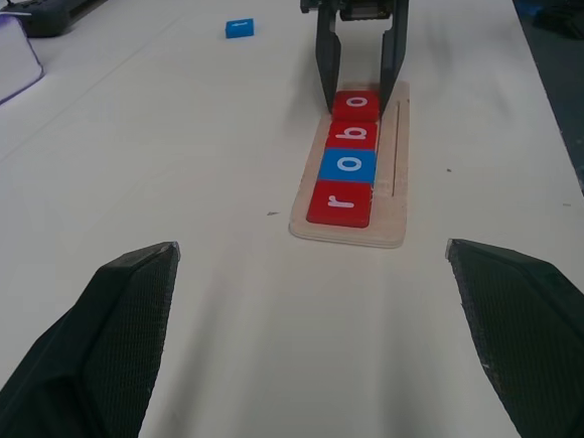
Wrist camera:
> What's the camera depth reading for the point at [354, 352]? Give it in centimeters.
19.0 centimetres
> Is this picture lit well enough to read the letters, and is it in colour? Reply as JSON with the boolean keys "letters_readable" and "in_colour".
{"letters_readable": true, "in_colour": true}
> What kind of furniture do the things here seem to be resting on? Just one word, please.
Table
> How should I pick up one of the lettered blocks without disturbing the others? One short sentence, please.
Grip it gently by its sides and lift it straight up.
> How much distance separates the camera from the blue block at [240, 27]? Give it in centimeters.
47.2 centimetres
